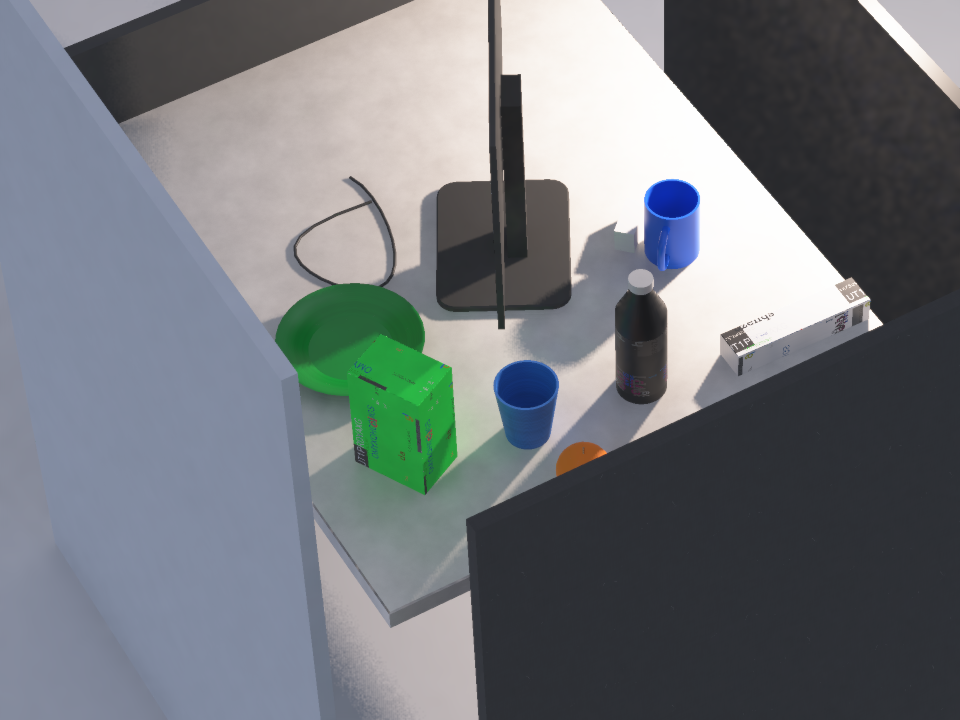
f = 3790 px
Q: Let me check the distance from the monitor located at <524, 217> to the surface at <756, 245>. Answer in metres. Tell me briefly.
A: Somewhere around 0.30 m.
Q: How long would a straight line from the surface at <563, 276> to the box located at <402, 414> be? Answer in metres. Answer in a sentence.
A: I'd say 0.40 m.
Q: How far away does the box located at <402, 414> sit from the point where this was shot? Answer in metres. Tell me briefly.
A: Close to 4.46 m.
Q: depth from camera for the surface at <947, 438>
Answer in metres. Answer in a sentence.
A: The camera is 4.31 m from the surface at <947, 438>.
